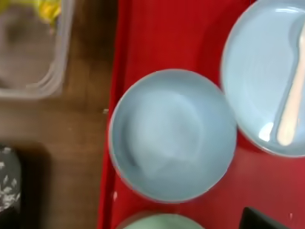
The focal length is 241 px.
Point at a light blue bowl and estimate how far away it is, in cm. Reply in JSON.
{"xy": [171, 135], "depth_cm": 26.4}
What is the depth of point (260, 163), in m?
0.286
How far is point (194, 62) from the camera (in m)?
0.266
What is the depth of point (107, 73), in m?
0.254
